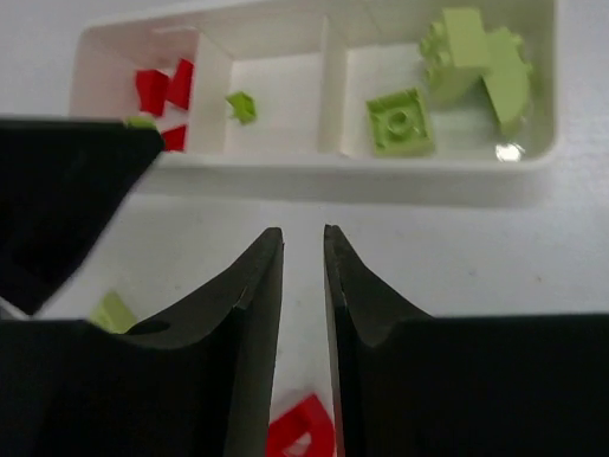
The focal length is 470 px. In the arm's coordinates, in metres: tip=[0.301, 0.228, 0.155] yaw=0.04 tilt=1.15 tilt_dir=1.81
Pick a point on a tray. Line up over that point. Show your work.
Tray: at (352, 179)
Going straight down, the gripper lands at: (404, 257)
Error right in the image ≈ -0.028 m
Error up in the image ≈ 0.047 m
Image right, in the arm's axes = (cos(yaw), sin(yaw)) = (cos(0.04), sin(0.04)) = (0.999, 0.040)
Image up, in the arm's axes = (-sin(yaw), cos(yaw)) = (-0.040, 0.999)
Move = error right × image right + error up × image up = -0.028 × (0.999, 0.040) + 0.047 × (-0.040, 0.999) = (-0.030, 0.046) m
Target = tip + move = (0.301, 0.228) + (-0.030, 0.046) = (0.271, 0.274) m
Length of the move = √((-0.030)² + 0.046²) = 0.055 m
Lined up to begin with (within 0.02 m)? 0.055 ≥ 0.02, so no
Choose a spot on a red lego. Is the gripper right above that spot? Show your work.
Red lego: at (299, 427)
Going straight down, the gripper lands at: (404, 257)
Error right in the image ≈ -0.061 m
Error up in the image ≈ -0.093 m
Image right, in the arm's axes = (cos(yaw), sin(yaw)) = (cos(0.04), sin(0.04)) = (0.999, 0.040)
Image up, in the arm's axes = (-sin(yaw), cos(yaw)) = (-0.040, 0.999)
Move = error right × image right + error up × image up = -0.061 × (0.999, 0.040) + (-0.093) × (-0.040, 0.999) = (-0.057, -0.095) m
Target = tip + move = (0.301, 0.228) + (-0.057, -0.095) = (0.244, 0.133) m
Length of the move = √((-0.057)² + (-0.095)²) = 0.111 m
Lined up (within 0.02 m)? 0.111 ≥ 0.02, so no
